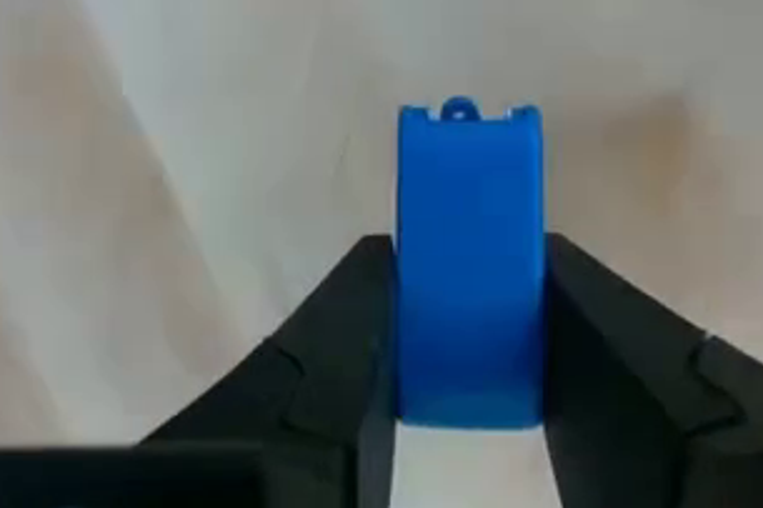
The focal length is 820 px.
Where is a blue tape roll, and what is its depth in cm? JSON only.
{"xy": [471, 228], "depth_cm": 9.5}
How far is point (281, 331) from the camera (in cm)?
7.6
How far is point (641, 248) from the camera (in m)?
0.132
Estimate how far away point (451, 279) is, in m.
0.094
